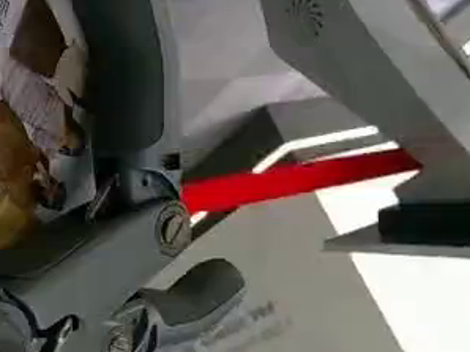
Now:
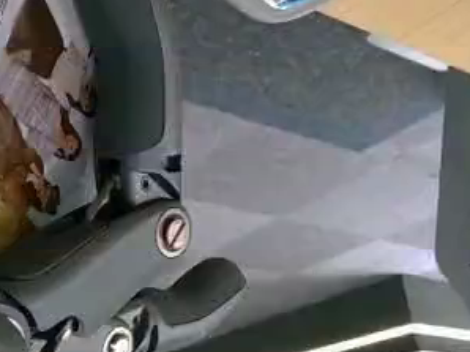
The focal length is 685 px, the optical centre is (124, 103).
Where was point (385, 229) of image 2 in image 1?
[238, 65]
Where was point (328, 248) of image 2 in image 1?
[198, 102]
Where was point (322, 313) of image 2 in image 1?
[210, 165]
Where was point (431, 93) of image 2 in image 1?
out of view
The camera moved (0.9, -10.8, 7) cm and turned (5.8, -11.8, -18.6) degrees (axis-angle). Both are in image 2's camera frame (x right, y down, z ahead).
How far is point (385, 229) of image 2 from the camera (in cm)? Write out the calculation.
Same point in image 1: (238, 65)
Lens distortion: small
Corrected for the turn = (238, 65) rotated by (-5.8, 11.8, 18.6) degrees = (384, 198)
Shift in y = 198 - 229 = -31 px
Pixels from centre = 198 - 103 = 95 px
Depth = (focal length × move down - pixels from centre × move ahead) / shift = (685 × (-10.8) - 95 × 7) / (-31) = (-7398 - 665) / (-31) = -8063 / (-31) = 260.1 cm
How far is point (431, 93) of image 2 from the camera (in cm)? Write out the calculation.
Same point in image 1: out of view, so can't triangulate
Estimated depth ≈ 177.1 cm
